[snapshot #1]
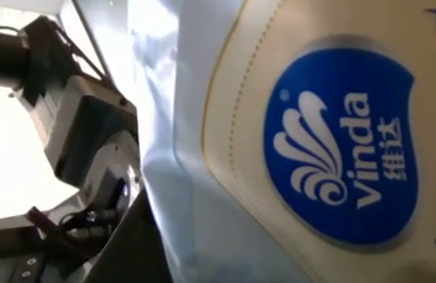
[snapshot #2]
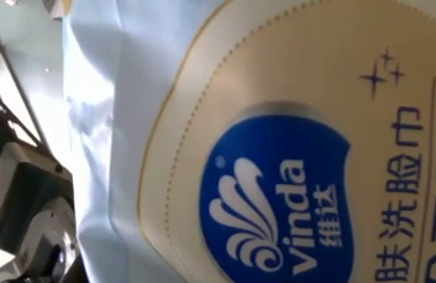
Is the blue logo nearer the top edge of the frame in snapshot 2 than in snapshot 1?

no

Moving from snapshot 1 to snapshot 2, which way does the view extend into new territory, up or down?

up

